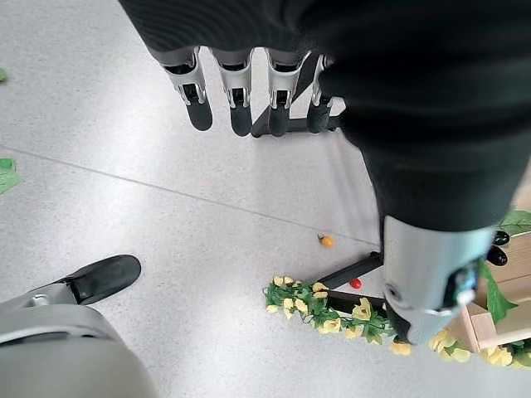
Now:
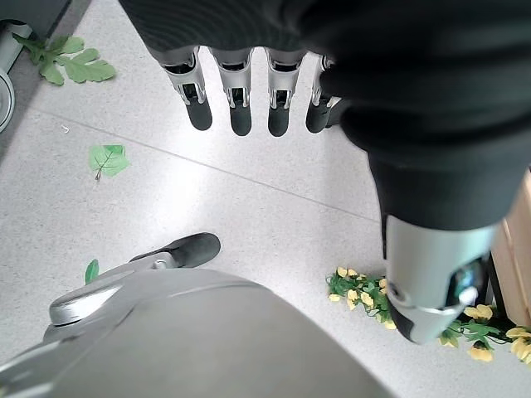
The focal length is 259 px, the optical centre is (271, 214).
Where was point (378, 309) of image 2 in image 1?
[313, 315]
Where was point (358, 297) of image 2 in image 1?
[293, 304]
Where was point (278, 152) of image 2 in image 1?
[206, 162]
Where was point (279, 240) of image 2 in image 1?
[210, 254]
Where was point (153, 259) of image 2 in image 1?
[32, 295]
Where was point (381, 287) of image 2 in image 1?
[314, 291]
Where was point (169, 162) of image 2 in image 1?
[75, 175]
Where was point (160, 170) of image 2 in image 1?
[63, 185]
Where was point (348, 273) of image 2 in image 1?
[285, 281]
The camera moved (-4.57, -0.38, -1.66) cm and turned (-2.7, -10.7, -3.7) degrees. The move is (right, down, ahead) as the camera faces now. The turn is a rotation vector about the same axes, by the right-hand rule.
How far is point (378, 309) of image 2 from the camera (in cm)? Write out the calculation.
Same point in image 1: (313, 315)
Lens distortion: small
With the camera's turn undone = (313, 315) rotated by (2.7, 10.7, 3.7) degrees = (357, 310)
Shift in x = 357 - 378 = -21 px
Pixels from centre = 357 - 271 = 86 px
Depth = (focal length × move right - pixels from centre × move ahead) / shift = (259 × (-4.57) - 86 × (-1.66)) / (-21) = (-1183.63 - (-142.76)) / (-21) = -1040.87 / (-21) = 49.6 cm
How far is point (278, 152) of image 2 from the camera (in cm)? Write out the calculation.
Same point in image 1: (206, 162)
Lens distortion: small
With the camera's turn undone = (206, 162) rotated by (2.7, 10.7, 3.7) degrees = (259, 148)
Shift in x = 259 - 278 = -19 px
Pixels from centre = 259 - 271 = -12 px
Depth = (focal length × move right - pixels from centre × move ahead) / shift = (259 × (-4.57) - (-12) × (-1.66)) / (-19) = (-1183.63 - 19.92) / (-19) = -1203.55 / (-19) = 63.3 cm
